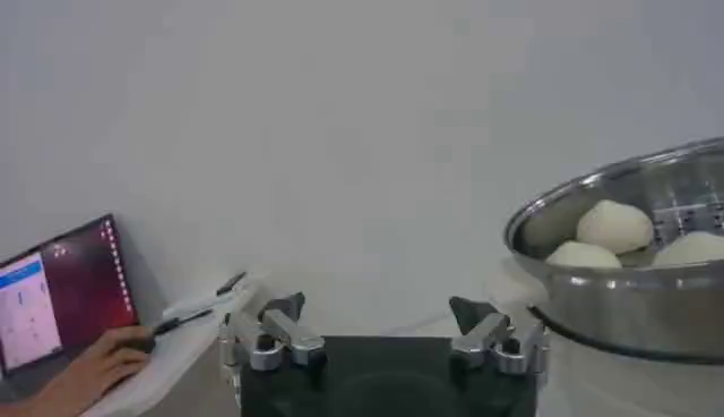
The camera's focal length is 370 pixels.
range to point (34, 371) ... 81 cm.
measured depth of the lit laptop screen @ (57, 295) ... 80 cm.
point (557, 52) / the lit laptop screen @ (57, 295) distance ... 109 cm.
lens-to-point (557, 52) distance ... 61 cm.
nearest pick (point (653, 339), point (610, 101)) ... Point (653, 339).
point (596, 171) → point (34, 371) length ... 113 cm.
